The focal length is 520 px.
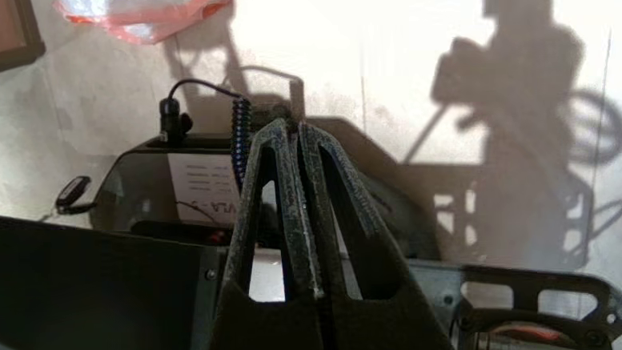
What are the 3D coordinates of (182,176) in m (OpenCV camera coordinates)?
(-0.159, 0.002, 0.626)

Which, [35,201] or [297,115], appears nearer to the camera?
[297,115]

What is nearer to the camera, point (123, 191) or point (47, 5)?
point (123, 191)

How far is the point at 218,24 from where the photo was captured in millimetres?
810

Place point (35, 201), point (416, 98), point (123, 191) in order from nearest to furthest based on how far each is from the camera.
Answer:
point (123, 191) < point (416, 98) < point (35, 201)

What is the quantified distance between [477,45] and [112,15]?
0.50m

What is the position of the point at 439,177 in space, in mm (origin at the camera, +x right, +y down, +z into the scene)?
(189, 3, 795)

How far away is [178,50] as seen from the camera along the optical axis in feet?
2.79

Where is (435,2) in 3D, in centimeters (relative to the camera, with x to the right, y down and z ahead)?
(16.5, -23.1, 70.3)

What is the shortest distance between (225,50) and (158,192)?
0.29 meters

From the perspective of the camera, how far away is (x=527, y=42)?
0.69m

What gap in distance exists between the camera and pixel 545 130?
2.381ft

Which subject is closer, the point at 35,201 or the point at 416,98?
the point at 416,98

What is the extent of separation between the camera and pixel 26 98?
993 millimetres

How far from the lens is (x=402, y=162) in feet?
2.64

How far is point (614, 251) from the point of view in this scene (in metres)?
0.76

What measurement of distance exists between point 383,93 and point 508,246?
0.969ft

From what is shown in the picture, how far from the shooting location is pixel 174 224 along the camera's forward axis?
65.9 centimetres

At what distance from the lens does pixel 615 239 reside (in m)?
0.75

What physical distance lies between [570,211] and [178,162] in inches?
21.38

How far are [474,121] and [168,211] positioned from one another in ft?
1.44

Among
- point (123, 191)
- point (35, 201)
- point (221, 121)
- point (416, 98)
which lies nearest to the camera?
point (123, 191)

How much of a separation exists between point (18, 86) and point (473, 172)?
2.868ft
